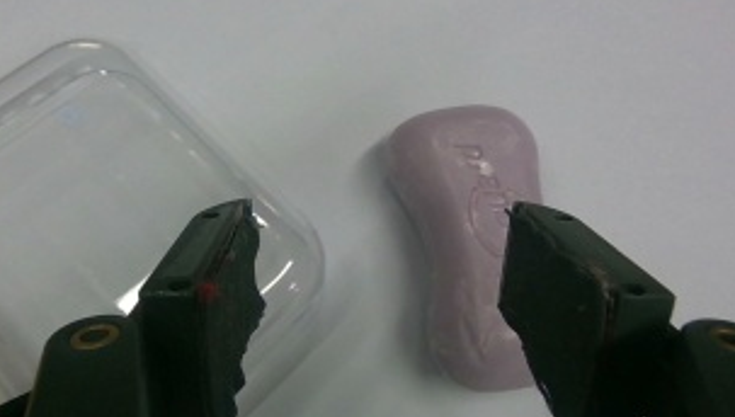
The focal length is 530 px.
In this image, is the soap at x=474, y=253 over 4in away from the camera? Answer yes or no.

Yes.

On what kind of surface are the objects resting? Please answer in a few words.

A plain white surface

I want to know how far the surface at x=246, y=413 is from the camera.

Maybe 6.2in.

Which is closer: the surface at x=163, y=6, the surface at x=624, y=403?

Pretty sure it's the surface at x=624, y=403.

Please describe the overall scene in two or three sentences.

A pale purple bar of soap with a narrowed middle and embossed markings lies on a plain white surface. To its left is a clear plastic container, only part of which is in view. The two dark jaws of a gripper extend into the image from the bottom, one on the left and one on the right.

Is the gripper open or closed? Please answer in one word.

Open

